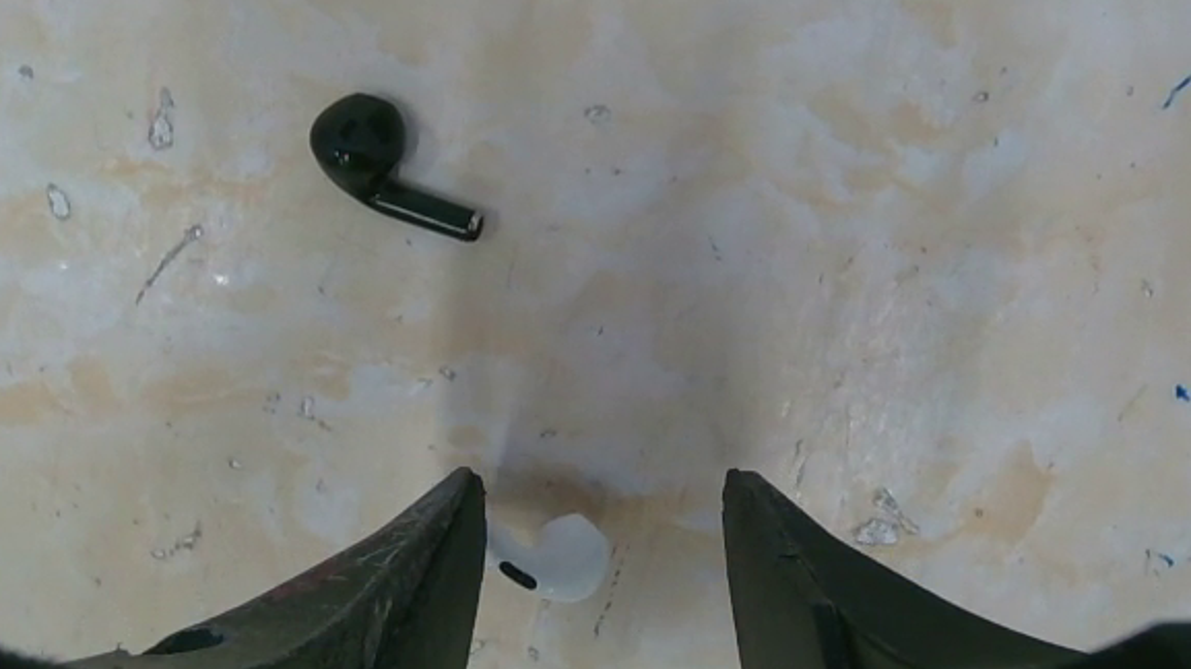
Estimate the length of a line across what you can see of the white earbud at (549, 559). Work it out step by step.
Actual size ≈ 1.5 cm
Opposite edges: (549, 523), (549, 597)
Size in the image = 597 - 523 = 74 px
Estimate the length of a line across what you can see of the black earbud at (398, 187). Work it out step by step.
Actual size ≈ 2.7 cm
Opposite edges: (332, 106), (434, 231)
Size in the image = √((434 - 332)² + (231 - 106)²) = 161 px
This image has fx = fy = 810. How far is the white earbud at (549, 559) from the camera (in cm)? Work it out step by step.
Depth = focal length · actual size / size in the image = 810 · 1.5 / 74 = 16.4 cm
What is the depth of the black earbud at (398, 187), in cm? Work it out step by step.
Depth = focal length · actual size / size in the image = 810 · 2.7 / 161 = 13.6 cm
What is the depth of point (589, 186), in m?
0.147
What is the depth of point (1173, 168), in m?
0.146
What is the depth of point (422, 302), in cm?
15.1
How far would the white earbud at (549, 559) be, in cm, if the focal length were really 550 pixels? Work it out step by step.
Depth = focal length · actual size / size in the image = 550 · 1.5 / 74 = 11.1 cm
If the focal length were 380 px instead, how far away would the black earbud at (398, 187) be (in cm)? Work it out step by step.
Depth = focal length · actual size / size in the image = 380 · 2.7 / 161 = 6.4 cm
